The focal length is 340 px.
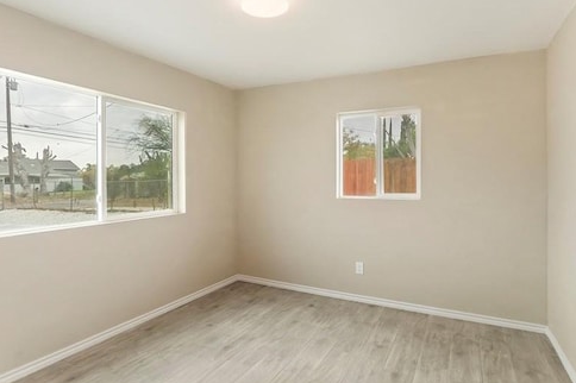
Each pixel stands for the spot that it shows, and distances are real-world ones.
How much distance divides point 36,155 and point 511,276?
403 centimetres

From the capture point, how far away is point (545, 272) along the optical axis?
9.94 ft

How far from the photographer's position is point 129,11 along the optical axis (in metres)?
2.25

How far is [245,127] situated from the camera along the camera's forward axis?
437 cm

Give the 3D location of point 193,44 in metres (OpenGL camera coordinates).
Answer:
(-0.81, 1.25, -2.84)

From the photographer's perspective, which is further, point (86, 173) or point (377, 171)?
point (377, 171)

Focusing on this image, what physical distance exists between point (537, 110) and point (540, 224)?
99cm

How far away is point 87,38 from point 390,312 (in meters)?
3.66

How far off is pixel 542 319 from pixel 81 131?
4200 mm

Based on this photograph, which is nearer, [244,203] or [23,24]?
[23,24]

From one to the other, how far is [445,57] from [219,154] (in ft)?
8.63

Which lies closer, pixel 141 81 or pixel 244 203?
pixel 141 81

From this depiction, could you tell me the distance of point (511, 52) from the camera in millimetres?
3037

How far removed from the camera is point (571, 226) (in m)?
2.35

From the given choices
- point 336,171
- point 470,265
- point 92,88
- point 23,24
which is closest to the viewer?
point 23,24

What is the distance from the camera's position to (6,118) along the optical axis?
227 centimetres

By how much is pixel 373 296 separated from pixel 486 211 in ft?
4.65

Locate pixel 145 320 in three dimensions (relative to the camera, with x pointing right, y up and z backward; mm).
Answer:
(-1313, -1182, -3194)

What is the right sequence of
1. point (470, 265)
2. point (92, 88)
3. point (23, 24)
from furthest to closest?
point (470, 265) → point (92, 88) → point (23, 24)

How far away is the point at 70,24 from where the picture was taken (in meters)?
2.43

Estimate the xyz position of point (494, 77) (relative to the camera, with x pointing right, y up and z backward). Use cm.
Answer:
(187, 104, -311)

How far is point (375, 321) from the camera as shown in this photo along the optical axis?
3265 mm

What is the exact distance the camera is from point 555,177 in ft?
8.96
